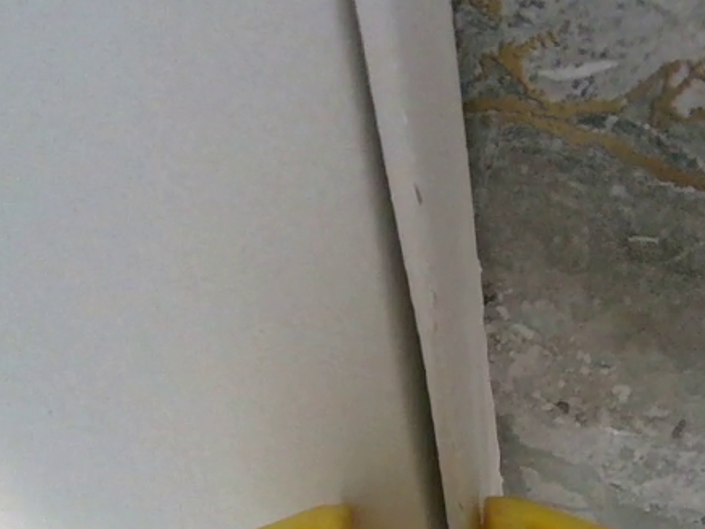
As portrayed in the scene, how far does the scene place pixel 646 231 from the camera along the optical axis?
0.089 m

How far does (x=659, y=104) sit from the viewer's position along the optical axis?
3.26 inches

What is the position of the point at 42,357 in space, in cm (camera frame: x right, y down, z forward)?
(-5.2, 1.6, 11.0)

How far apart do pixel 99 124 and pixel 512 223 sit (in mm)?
61

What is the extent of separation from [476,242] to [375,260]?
0.095 feet

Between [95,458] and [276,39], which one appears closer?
[276,39]

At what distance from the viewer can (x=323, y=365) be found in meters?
0.086

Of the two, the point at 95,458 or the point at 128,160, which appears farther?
the point at 95,458

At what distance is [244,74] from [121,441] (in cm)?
6.7

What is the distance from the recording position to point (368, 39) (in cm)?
7.0

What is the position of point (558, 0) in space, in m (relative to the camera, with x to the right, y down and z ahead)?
(0.028, -0.036, 0.085)

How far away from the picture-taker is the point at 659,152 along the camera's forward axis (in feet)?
0.278

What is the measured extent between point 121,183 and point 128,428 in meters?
0.042

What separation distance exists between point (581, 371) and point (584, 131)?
39 mm

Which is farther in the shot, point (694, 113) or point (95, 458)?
point (95, 458)

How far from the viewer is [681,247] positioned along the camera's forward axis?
8.7cm

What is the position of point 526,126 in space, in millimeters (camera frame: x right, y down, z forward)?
(26, -20, 92)

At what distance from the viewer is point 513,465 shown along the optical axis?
111 mm

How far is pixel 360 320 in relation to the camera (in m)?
0.081

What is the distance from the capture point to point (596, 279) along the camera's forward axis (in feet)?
0.309

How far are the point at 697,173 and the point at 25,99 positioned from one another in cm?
9.4
